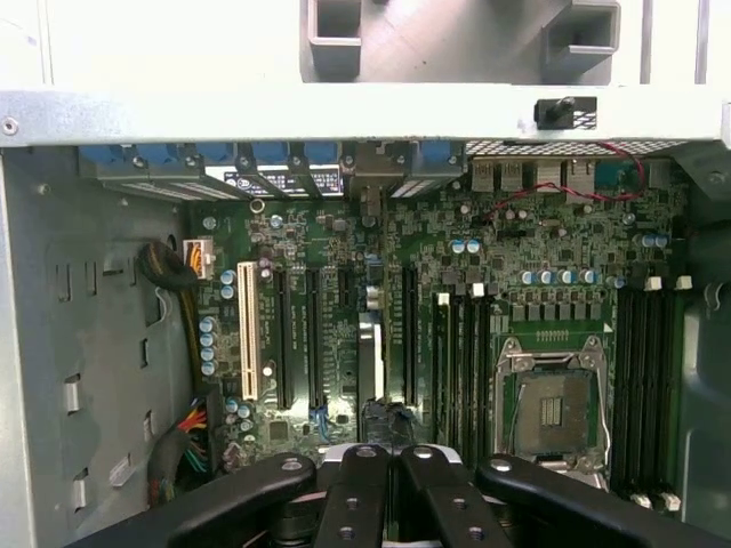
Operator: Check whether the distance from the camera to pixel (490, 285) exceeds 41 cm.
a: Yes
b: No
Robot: b: No
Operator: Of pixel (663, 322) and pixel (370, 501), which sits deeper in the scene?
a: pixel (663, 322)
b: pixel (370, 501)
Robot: a: pixel (663, 322)
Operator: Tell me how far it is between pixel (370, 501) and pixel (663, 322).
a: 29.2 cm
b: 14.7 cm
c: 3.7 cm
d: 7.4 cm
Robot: a: 29.2 cm
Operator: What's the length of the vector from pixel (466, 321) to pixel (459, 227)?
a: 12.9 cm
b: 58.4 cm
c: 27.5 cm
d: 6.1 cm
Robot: d: 6.1 cm
